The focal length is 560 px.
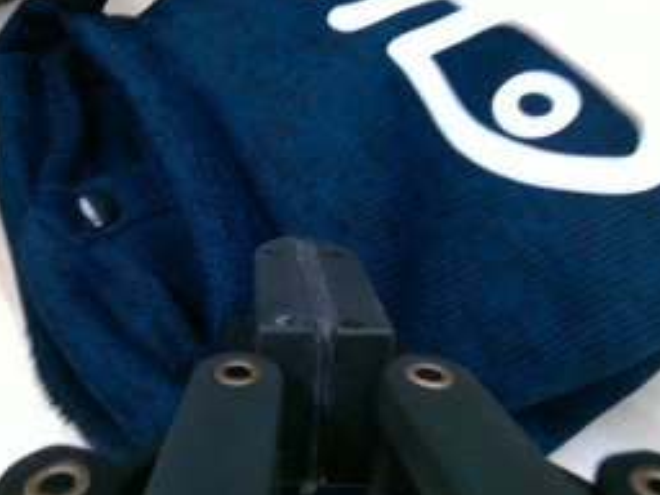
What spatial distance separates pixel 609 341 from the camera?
13.3 centimetres

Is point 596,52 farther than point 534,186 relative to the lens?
Yes

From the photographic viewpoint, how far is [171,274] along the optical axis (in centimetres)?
14.9

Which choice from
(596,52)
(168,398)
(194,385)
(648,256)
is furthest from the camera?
(596,52)

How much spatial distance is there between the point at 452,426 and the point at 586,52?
23.6 centimetres

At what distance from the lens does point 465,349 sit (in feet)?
0.397

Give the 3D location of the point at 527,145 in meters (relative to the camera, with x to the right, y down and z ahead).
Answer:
(0.051, -0.027, 0.156)

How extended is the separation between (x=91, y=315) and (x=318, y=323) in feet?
0.248

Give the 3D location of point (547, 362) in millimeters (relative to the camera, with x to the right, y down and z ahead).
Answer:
(40, 22, 114)

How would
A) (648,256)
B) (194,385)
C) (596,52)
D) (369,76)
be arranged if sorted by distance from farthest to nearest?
(596,52), (369,76), (648,256), (194,385)

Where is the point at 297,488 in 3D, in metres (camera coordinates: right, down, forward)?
(-0.005, 0.035, 0.081)

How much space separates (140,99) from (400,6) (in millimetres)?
90

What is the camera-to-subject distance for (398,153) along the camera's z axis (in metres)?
0.152

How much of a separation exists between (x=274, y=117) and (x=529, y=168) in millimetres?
69

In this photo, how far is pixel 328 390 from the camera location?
0.256 ft

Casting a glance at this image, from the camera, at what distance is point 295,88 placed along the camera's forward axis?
0.533 ft

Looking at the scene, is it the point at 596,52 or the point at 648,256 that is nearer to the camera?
the point at 648,256

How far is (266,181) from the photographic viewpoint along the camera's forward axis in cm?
14.4

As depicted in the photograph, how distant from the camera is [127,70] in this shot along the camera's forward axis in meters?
0.145

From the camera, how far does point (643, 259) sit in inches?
5.56

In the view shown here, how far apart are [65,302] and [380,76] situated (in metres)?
0.105

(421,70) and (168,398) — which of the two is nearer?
(168,398)

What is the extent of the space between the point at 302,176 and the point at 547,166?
63 millimetres
